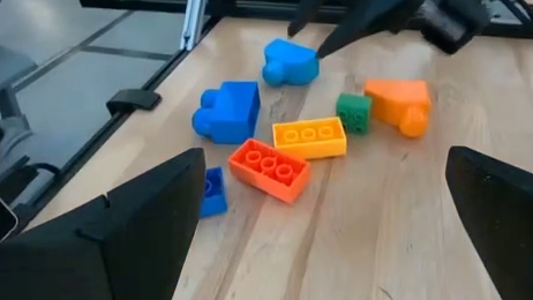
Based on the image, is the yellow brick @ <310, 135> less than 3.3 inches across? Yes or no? Yes
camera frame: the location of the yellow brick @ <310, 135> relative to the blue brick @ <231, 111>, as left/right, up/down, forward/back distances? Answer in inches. 3.0 inches to the right; 0.9 inches down; 0.5 inches back
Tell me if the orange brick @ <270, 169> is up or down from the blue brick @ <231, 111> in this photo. Down
